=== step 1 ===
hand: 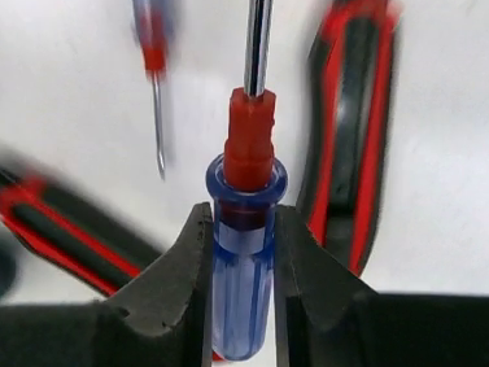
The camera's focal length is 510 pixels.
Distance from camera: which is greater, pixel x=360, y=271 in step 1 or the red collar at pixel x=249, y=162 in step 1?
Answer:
pixel x=360, y=271 in step 1
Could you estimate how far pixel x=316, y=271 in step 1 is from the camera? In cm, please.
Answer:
about 9.5cm
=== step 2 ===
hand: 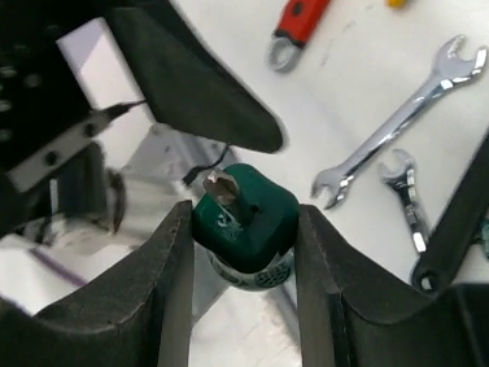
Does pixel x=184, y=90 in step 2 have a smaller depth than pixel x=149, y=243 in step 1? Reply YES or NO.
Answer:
YES
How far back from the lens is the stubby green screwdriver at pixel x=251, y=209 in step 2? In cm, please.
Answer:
about 14.0cm
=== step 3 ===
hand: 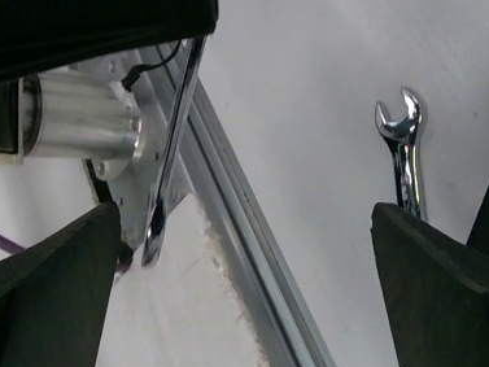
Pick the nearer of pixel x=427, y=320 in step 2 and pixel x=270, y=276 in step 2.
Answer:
pixel x=427, y=320 in step 2
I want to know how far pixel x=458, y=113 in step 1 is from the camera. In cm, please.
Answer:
about 21.3cm
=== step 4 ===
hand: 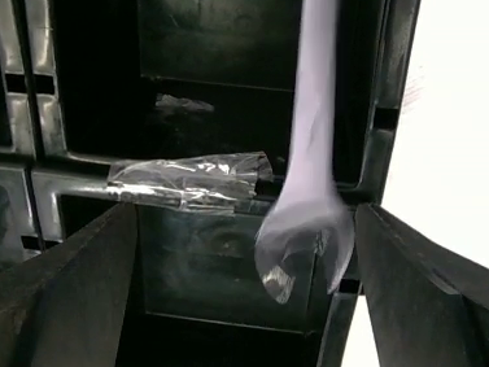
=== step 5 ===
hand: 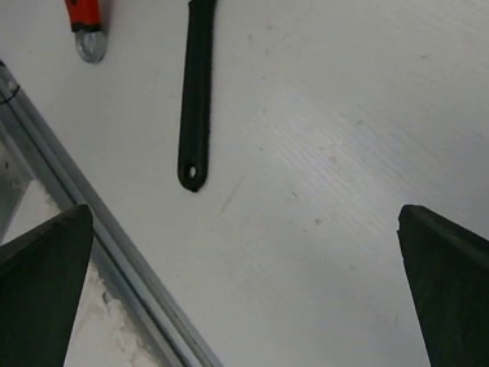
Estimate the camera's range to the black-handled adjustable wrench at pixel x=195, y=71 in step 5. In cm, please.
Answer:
about 33.5cm
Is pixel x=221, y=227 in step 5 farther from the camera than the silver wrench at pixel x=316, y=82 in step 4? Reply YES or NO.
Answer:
YES
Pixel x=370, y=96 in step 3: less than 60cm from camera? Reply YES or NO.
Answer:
YES
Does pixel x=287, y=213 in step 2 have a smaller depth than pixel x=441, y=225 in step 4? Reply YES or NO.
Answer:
YES
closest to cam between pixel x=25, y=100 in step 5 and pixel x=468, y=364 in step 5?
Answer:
pixel x=468, y=364 in step 5
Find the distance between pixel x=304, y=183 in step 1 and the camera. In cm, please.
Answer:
about 22.8cm
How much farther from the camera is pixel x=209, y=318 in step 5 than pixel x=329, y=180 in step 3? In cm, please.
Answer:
6.4cm
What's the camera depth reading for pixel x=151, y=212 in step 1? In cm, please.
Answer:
about 23.9cm
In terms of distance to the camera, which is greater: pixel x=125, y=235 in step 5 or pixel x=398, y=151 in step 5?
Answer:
pixel x=125, y=235 in step 5
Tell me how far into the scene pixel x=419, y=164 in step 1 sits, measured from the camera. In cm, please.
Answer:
about 22.6cm
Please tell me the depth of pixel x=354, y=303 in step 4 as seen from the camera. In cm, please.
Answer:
about 19.2cm
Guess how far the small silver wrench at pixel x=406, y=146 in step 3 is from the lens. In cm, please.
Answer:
about 23.4cm
